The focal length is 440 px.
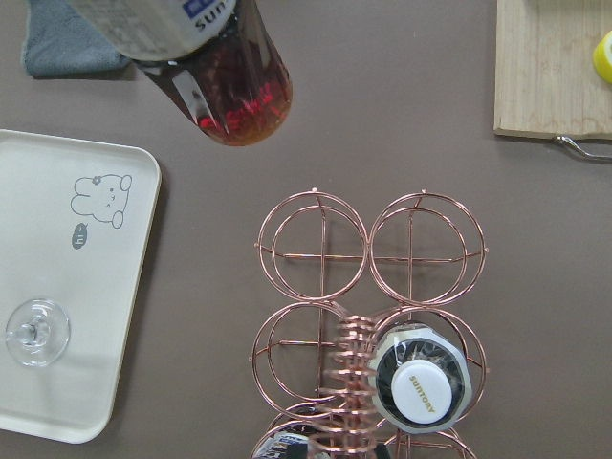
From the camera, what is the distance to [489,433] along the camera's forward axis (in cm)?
42.5

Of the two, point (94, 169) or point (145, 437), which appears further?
point (94, 169)

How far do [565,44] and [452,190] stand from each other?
0.196m

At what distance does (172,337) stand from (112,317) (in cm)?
6.7

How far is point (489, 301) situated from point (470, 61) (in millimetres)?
258

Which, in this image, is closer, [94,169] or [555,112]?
[555,112]

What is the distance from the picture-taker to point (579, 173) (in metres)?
0.458

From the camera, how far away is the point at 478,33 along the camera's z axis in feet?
1.598

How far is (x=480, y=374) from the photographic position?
434 millimetres

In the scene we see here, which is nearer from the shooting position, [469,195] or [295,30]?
[469,195]

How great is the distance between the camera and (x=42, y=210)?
0.485 m

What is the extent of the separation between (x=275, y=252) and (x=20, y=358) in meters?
0.286

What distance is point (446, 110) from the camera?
476 mm

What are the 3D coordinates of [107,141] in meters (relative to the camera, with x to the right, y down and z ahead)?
(-0.221, -0.101, 0.495)

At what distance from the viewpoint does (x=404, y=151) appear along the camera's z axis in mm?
473

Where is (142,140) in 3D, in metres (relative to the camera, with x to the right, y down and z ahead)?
(-0.181, -0.102, 0.492)

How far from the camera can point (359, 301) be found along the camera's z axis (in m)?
0.451

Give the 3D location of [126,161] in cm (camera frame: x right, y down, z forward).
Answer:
(-19.7, -7.8, 48.8)

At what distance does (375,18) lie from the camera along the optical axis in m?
0.498

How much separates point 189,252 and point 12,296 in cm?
19.5

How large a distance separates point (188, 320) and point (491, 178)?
13.65 inches
